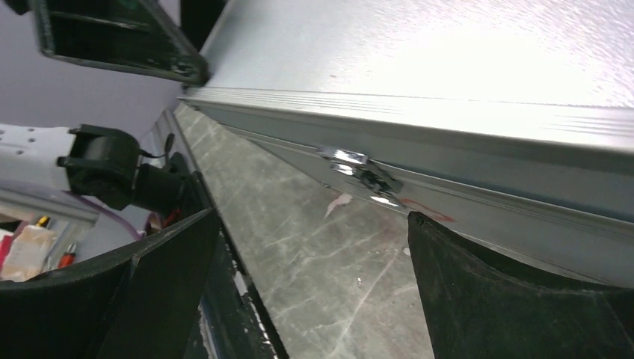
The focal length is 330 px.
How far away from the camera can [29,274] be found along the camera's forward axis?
0.818 m

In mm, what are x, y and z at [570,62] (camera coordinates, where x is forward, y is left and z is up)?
(64, -50, 23)

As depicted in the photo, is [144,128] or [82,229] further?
[82,229]

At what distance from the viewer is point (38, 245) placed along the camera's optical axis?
0.854 meters

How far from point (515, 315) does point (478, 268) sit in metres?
0.019

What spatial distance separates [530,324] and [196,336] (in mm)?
362

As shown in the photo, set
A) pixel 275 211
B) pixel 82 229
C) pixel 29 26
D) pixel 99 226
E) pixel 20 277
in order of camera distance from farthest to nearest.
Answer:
pixel 20 277
pixel 82 229
pixel 99 226
pixel 29 26
pixel 275 211

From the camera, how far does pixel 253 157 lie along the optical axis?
41.8 cm

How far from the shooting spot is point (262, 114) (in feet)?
0.475

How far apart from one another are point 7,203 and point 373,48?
31.57 inches

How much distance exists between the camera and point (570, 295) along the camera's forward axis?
0.051m

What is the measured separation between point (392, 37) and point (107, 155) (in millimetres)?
402

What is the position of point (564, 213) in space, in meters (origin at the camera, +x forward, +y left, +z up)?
(0.088, -0.067, -0.010)

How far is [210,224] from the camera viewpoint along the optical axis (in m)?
0.142

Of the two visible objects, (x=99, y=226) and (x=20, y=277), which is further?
(x=20, y=277)

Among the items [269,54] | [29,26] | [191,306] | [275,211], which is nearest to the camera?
[191,306]

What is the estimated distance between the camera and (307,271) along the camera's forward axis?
0.292 meters

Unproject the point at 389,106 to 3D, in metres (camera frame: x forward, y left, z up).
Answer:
(0.090, -0.018, 0.020)

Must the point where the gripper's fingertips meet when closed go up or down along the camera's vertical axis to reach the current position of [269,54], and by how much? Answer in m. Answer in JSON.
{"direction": "up", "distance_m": 0.074}

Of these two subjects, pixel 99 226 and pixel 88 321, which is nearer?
pixel 88 321

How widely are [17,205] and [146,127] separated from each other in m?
0.275

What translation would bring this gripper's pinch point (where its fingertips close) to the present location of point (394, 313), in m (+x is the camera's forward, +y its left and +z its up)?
(0.080, -0.056, -0.077)

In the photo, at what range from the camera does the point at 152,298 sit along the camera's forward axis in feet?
0.309

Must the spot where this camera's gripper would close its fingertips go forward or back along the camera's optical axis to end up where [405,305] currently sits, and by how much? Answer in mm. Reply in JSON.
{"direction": "forward", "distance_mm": 77}

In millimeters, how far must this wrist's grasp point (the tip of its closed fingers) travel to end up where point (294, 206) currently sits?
189

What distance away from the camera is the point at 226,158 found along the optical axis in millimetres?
460

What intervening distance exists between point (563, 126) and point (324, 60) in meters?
0.080
